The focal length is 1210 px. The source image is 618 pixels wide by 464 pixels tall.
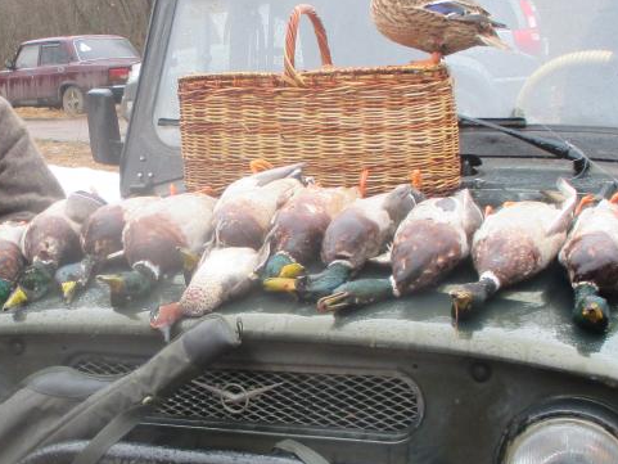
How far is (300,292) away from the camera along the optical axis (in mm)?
2223

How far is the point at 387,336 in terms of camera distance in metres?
2.06

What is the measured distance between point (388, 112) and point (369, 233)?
1.55 feet

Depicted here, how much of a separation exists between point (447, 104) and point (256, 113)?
17.7 inches

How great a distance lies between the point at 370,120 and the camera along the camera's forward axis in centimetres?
277

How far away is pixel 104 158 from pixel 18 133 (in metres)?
0.77

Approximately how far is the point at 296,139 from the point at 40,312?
80cm

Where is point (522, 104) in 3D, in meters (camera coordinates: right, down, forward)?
(0.56, -0.33, 3.34)

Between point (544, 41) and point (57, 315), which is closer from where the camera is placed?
point (57, 315)

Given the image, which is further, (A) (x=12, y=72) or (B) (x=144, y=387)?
(A) (x=12, y=72)

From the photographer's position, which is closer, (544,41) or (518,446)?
(518,446)

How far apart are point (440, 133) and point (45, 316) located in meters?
0.98

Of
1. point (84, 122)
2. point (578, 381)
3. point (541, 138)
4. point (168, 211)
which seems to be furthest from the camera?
point (84, 122)

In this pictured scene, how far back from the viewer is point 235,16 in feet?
12.5

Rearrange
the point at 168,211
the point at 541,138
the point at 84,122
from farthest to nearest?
1. the point at 84,122
2. the point at 541,138
3. the point at 168,211

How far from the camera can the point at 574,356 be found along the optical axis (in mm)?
1958

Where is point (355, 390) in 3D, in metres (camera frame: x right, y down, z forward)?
(0.08, 0.28, 2.17)

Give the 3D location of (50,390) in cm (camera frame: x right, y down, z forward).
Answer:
(-48, 30, 222)

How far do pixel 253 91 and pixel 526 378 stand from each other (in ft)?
3.75

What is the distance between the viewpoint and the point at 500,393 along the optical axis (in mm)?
2058

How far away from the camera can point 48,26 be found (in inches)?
1016

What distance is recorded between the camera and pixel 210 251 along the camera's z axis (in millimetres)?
2399

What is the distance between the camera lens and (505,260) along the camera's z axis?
221 centimetres
